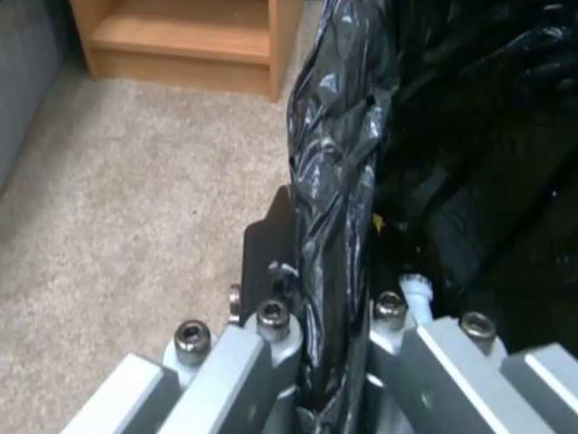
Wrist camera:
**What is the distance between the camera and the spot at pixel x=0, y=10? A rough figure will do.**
around 0.53 meters

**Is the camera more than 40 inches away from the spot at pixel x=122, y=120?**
no

